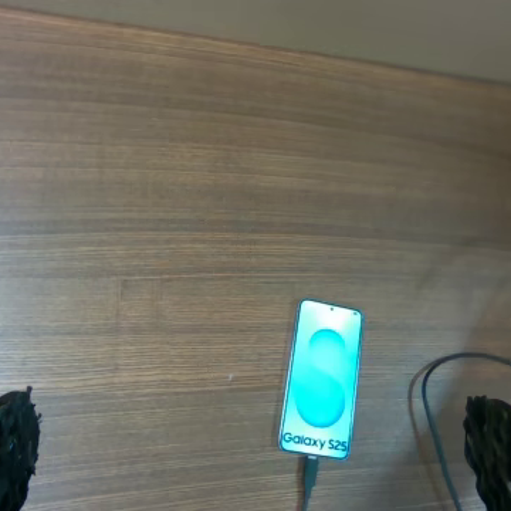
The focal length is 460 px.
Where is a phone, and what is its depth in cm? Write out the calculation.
Position in the image: (321, 385)
Edge pixels: (313, 455), (332, 304)
Size in the image = sqrt((332 - 313)^2 + (455 - 304)^2) = 152 px
Physical size ≈ 14.5 cm
Depth = focal length * physical size / size in the image = 460 * 14.5 / 152 = 43.9 cm
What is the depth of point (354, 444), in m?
0.447
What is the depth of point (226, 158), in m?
0.494
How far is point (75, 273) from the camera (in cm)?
42.3
